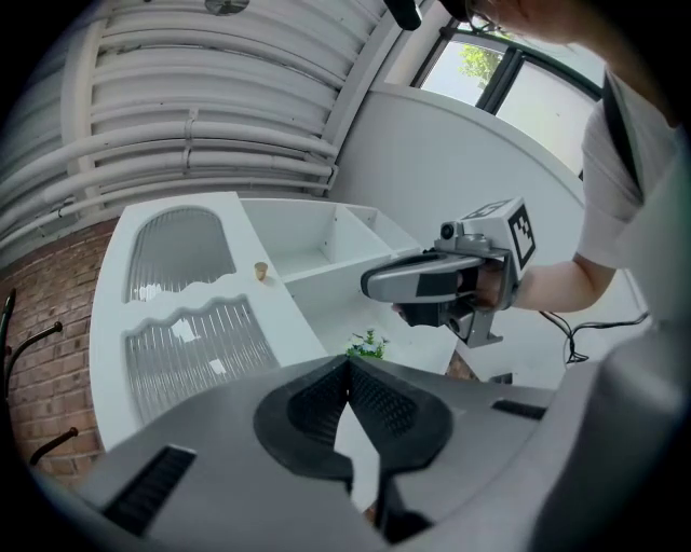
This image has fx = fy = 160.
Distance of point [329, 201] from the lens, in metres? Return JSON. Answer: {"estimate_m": 1.559}
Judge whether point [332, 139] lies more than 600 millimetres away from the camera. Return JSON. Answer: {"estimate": true}
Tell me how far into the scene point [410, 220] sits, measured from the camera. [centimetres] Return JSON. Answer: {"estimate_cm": 107.0}
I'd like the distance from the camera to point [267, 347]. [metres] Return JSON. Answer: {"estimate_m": 0.184}
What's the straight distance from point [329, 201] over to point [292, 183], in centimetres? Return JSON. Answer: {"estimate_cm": 53.3}
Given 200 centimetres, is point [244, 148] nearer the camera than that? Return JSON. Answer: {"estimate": true}
